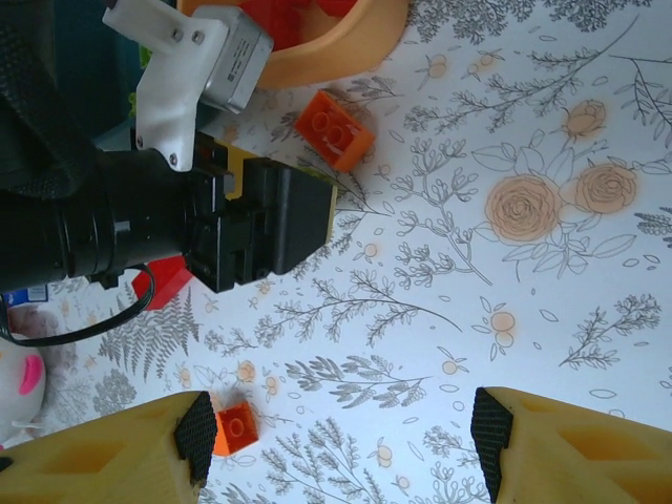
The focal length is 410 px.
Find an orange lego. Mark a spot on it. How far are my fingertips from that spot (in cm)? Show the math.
Where the fingertips would meet: pixel (344, 407), depth ≈ 9.3 cm
Orange lego: pixel (334, 133), depth ≈ 27.2 cm
Forward = object depth - fingertip depth = 27.2 - 9.3 = 17.9 cm
Right of the fingertips ≈ -0.4 cm
Down from the fingertips ≈ -11.4 cm
Straight-line distance = sqrt(forward^2 + right^2 + down^2) = sqrt(17.9^2 + (-0.4)^2 + (-11.4)^2) = 21.2 cm
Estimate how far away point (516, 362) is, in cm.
22.9
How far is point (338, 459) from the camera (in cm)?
28.2
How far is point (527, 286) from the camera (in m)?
0.228
